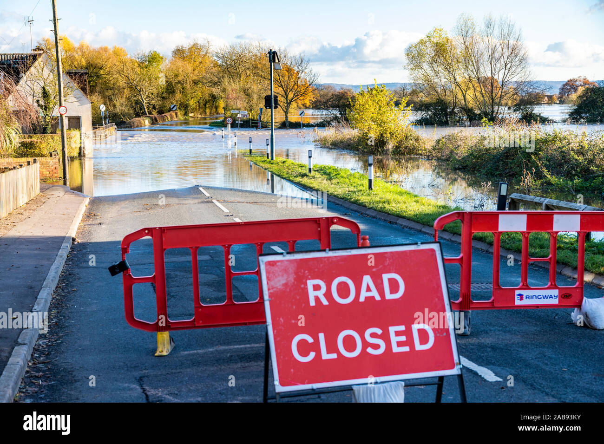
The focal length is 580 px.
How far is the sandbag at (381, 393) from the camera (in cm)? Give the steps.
Endpoints: (352, 392), (404, 392)
Physical size ≈ 35.9 cm
Size in pixels = 404 − 352 = 52 px
Distance from the camera = focal length × physical size ÷ size in pixels = 580 × 35.9 ÷ 52 = 400.4 cm
